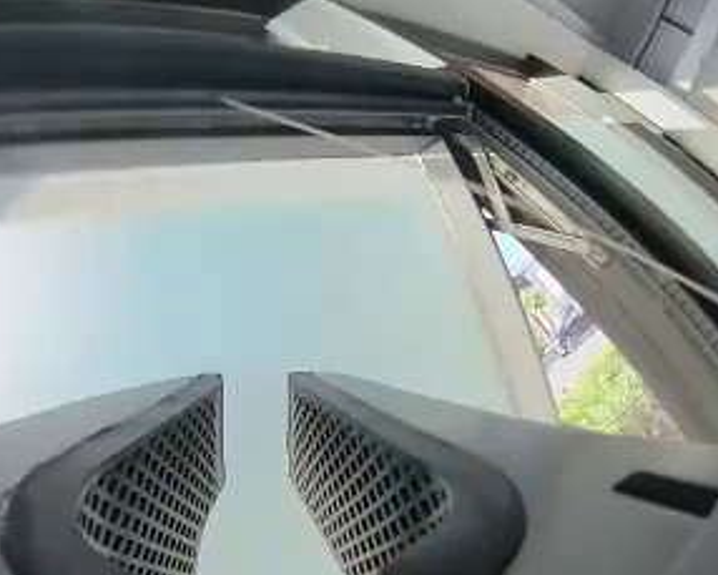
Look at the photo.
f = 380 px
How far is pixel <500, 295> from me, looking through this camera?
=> 57.3cm.
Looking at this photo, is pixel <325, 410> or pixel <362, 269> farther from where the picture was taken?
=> Pixel <362, 269>.
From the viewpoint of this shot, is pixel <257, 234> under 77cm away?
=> Yes.
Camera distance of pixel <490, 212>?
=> 57.1cm.
